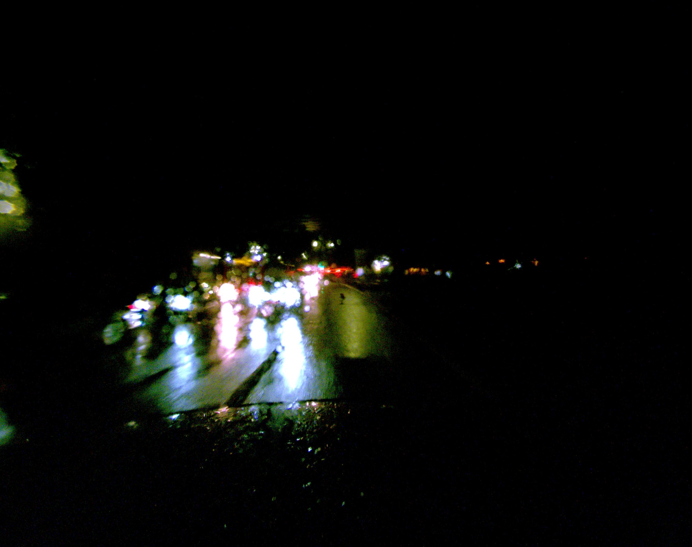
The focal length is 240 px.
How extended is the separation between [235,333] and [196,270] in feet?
46.4

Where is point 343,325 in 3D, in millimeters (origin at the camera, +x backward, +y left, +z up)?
(-8166, 116, -1641)

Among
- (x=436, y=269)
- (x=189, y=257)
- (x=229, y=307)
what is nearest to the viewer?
(x=229, y=307)

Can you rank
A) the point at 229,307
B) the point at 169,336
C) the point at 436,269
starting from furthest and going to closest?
the point at 436,269, the point at 229,307, the point at 169,336

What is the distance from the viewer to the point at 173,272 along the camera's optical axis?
1652 centimetres

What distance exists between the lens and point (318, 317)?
961cm

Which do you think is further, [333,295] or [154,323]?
[333,295]

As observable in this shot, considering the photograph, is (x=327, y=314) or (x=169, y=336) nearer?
(x=169, y=336)

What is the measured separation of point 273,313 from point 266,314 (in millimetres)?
298

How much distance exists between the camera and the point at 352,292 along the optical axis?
22520 mm

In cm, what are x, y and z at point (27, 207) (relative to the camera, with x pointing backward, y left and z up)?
(-902, 1185, 255)

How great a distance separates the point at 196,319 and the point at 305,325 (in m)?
5.20

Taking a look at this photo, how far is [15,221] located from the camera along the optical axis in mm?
8626

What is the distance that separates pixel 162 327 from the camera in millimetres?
8656

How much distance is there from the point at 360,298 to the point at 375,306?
3.97 metres

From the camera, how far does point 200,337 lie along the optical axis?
7.15 m

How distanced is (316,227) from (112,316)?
1277 cm

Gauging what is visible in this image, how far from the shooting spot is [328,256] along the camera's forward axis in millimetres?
67292

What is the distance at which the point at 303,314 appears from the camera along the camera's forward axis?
1058cm

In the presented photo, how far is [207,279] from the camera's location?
2027cm

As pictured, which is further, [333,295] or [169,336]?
[333,295]

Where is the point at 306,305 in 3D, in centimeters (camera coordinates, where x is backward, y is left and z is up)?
(-1336, 226, -163)

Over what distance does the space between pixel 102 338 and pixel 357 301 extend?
1110 centimetres
